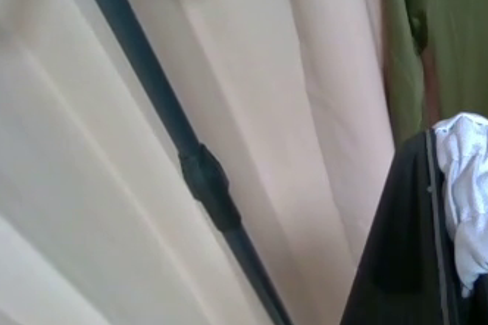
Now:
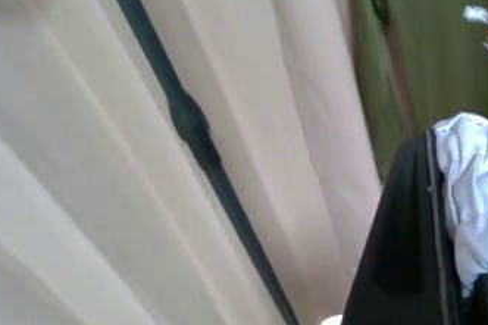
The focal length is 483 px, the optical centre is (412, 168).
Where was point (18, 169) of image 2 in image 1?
out of view
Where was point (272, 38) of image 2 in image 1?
[292, 63]
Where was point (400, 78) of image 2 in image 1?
[434, 106]
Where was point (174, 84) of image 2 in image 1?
[182, 136]
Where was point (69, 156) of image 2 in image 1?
[59, 199]
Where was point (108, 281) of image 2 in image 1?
out of view
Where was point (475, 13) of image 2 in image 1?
out of view
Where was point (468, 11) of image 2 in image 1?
out of view
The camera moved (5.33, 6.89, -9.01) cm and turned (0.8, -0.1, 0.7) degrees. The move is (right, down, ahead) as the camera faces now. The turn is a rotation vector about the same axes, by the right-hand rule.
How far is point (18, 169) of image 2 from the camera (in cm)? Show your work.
Match in image 1: out of view, so can't triangulate
Estimated depth ~ 63.1 cm
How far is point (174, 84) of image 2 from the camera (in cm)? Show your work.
Match in image 1: (182, 136)
Lens distortion: small
Corrected for the turn = (182, 136) rotated by (-0.8, 0.1, -0.7) degrees = (183, 146)
Parallax in y = 146 - 84 = 62 px
Pixels from centre = 146 - 168 = -22 px
Depth = (focal length * move down - pixels from centre * move ahead) / parallax = (483 * 6.89 - (-22) * (-9.01)) / 62 = (3327.87 - 198.22) / 62 = 3129.65 / 62 = 50.5 cm
